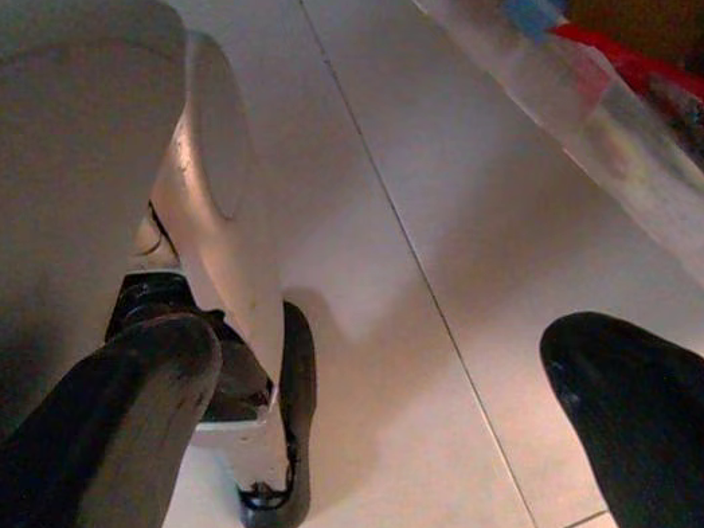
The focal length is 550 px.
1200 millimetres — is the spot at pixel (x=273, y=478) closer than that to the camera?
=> Yes.
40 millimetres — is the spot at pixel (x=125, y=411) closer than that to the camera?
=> No.
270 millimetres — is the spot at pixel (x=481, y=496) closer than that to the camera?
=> No.
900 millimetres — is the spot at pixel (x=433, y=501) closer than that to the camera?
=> Yes.
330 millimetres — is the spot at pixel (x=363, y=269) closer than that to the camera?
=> No.
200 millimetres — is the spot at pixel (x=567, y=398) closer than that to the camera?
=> Yes.
